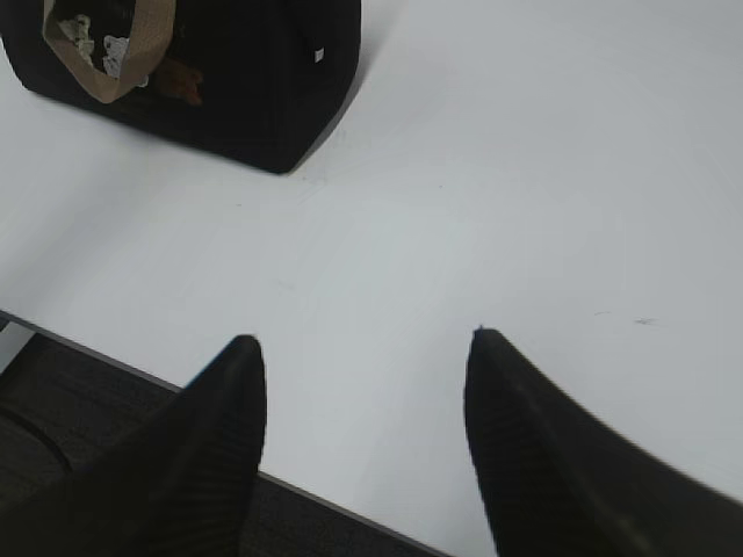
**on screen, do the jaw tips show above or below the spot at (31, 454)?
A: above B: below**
A: above

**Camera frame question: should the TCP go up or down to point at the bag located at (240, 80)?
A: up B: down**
A: up

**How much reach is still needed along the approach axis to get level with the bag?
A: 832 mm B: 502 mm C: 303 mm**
C: 303 mm

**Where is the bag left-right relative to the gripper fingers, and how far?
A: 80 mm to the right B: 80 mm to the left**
B: 80 mm to the left

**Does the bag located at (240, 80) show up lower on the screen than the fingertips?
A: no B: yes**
A: no

